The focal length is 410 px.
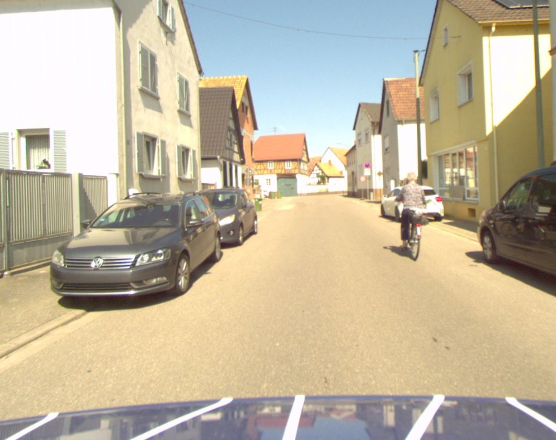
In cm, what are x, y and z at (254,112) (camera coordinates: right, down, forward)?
(-192, -957, 3591)

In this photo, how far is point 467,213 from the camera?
15306mm

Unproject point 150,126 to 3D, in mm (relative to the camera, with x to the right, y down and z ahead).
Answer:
(-3896, -2933, 12912)

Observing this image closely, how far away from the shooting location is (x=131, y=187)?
38.4 ft

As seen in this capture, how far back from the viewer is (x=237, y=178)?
2749 cm

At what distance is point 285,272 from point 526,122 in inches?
400

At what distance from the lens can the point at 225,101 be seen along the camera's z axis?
2446cm

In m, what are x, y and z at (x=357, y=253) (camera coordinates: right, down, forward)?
(1.98, 0.78, 9.91)

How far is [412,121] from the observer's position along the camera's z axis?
2723 cm

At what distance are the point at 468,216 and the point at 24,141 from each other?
14.8 meters

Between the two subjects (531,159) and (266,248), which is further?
(531,159)

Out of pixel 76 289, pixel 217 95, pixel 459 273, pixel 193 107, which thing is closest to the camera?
pixel 76 289

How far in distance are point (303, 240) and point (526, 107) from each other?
27.8 feet

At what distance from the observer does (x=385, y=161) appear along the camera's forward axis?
1307 inches

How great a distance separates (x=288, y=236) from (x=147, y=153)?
5.34 metres

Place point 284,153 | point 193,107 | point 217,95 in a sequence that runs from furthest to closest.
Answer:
point 284,153 > point 217,95 > point 193,107

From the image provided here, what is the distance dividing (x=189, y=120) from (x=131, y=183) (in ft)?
18.5

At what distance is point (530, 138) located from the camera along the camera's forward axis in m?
12.8

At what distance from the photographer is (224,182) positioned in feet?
75.0

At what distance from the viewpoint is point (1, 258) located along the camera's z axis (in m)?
7.50

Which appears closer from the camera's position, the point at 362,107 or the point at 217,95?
the point at 217,95

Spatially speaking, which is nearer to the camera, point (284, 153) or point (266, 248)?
point (266, 248)

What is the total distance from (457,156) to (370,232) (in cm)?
575
